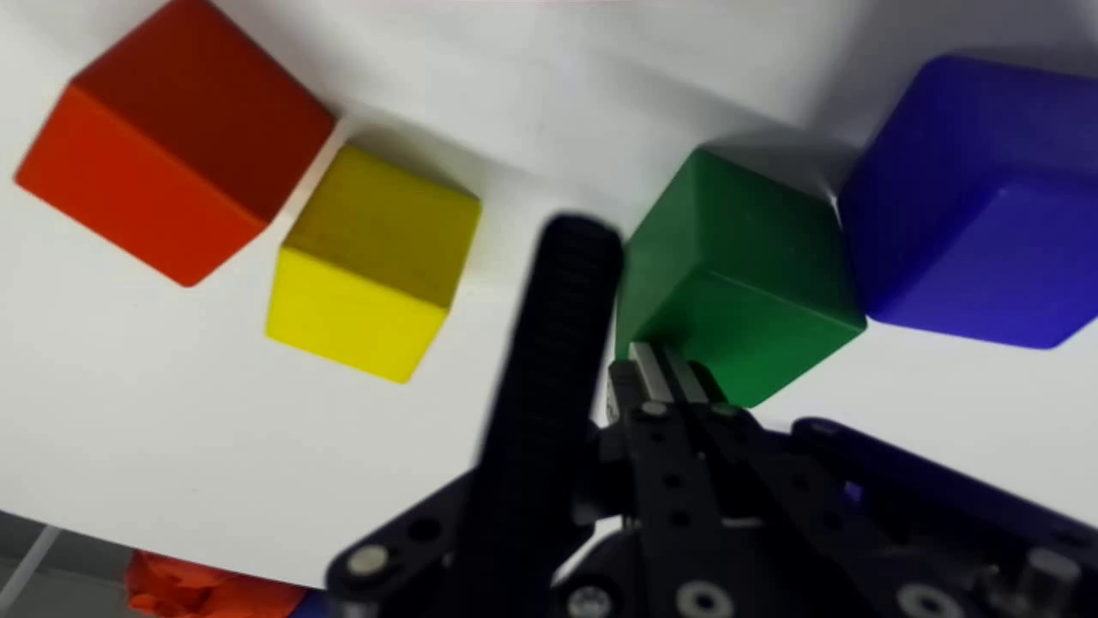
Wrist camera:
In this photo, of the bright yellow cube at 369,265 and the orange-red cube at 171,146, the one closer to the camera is the orange-red cube.
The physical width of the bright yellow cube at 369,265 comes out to 4.9 centimetres.
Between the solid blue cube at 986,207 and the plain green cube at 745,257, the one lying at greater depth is the plain green cube.
